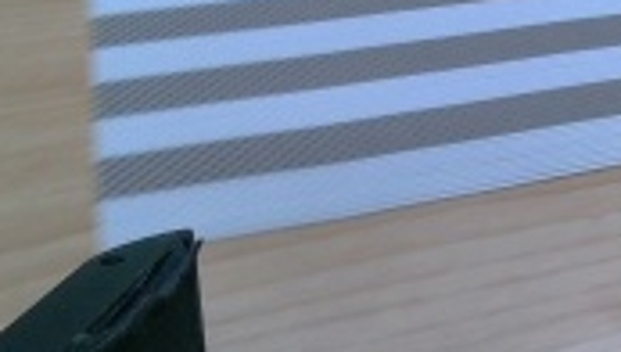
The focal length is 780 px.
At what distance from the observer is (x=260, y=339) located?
5.96 inches

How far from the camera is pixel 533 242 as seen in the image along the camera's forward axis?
16.0 centimetres

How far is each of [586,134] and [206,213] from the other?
88 mm

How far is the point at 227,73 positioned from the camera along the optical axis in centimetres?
19.4

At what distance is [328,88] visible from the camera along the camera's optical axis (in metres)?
0.189

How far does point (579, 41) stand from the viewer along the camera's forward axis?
195mm

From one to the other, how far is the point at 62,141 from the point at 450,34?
94 mm

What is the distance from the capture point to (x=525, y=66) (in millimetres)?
191

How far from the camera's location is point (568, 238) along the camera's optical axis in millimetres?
160

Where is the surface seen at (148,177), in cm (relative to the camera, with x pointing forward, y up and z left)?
(17.6, -0.1, 3.3)

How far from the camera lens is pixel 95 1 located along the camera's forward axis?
21.0 cm

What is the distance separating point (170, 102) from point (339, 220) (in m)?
0.050

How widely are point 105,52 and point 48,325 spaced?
13.2cm

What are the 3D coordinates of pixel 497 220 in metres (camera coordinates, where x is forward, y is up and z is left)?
(0.164, -0.010, -0.040)

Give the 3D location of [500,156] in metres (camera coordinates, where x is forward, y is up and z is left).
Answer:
(0.174, 0.005, -0.044)

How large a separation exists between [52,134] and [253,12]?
2.24 inches

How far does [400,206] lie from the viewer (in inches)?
6.61
